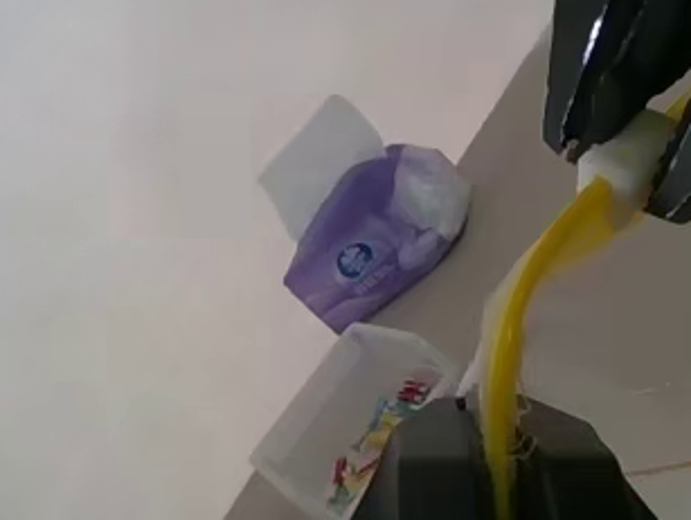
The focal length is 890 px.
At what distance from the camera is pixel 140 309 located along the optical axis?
831mm

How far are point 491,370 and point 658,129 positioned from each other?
3.3 centimetres

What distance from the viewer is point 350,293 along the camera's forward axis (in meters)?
0.644

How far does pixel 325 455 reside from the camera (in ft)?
1.674

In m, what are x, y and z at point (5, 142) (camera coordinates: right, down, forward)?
(-0.289, -0.099, 0.784)

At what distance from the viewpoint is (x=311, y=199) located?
0.672m

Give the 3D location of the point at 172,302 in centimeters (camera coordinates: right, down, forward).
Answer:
(-16.1, 4.1, 84.1)

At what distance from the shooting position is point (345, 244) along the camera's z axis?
24.90 inches

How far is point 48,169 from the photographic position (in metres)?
0.797

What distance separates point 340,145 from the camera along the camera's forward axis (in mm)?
647

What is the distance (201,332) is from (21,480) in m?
0.210

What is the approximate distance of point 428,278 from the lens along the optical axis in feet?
2.041

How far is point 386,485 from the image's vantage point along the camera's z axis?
72 millimetres

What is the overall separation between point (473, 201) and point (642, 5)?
57.6cm

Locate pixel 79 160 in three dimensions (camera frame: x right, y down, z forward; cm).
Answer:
(-23.3, -8.6, 80.6)

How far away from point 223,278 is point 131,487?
0.215 metres

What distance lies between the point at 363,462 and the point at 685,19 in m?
0.426
